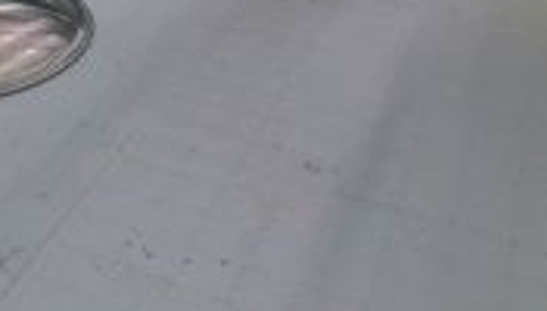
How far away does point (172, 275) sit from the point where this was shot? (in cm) 25.5
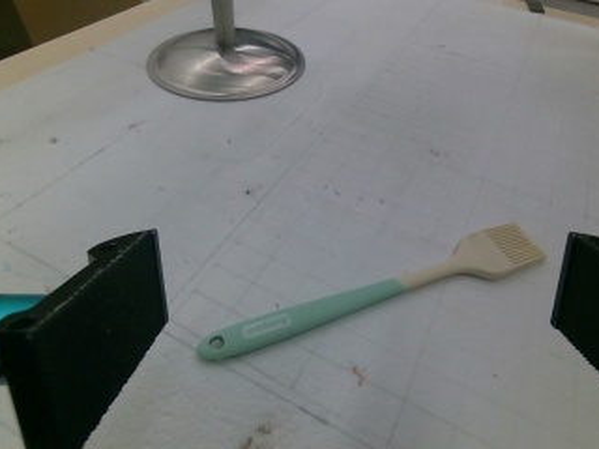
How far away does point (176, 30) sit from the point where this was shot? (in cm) 44.0
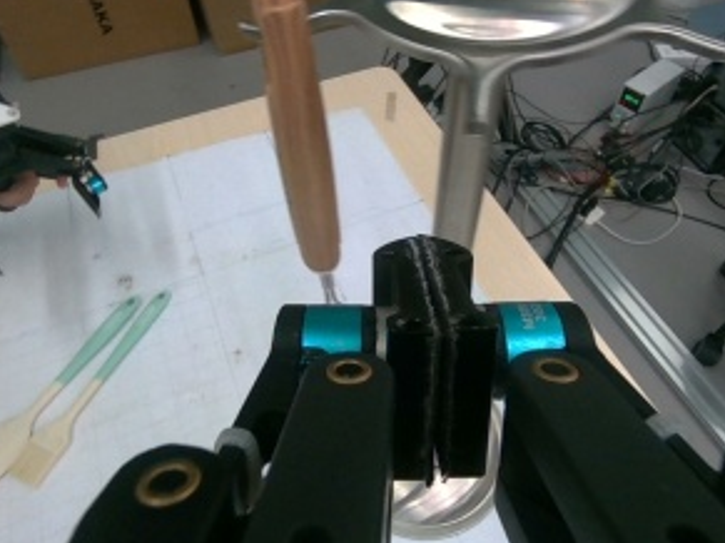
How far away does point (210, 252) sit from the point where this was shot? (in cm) 58.5
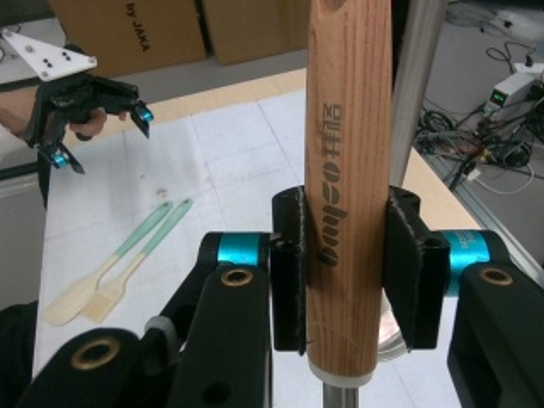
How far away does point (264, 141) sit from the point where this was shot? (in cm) 64.0
